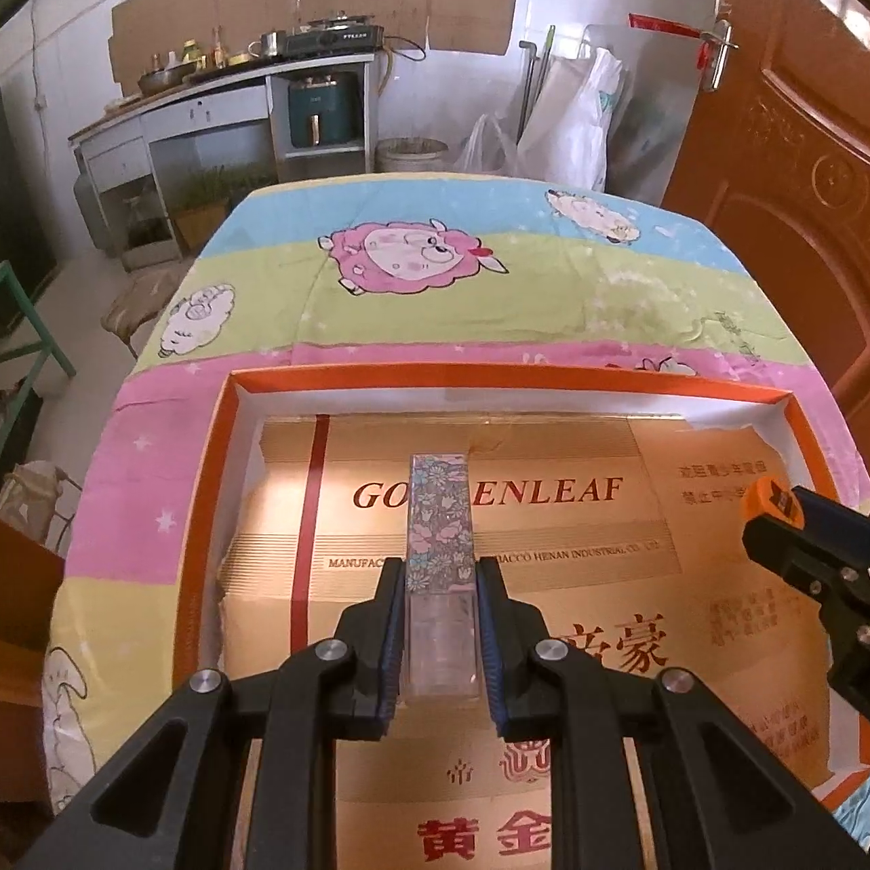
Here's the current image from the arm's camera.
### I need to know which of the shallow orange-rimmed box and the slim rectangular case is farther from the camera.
shallow orange-rimmed box

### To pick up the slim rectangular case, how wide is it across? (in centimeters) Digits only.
1.8

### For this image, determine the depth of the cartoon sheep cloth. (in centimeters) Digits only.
23.4

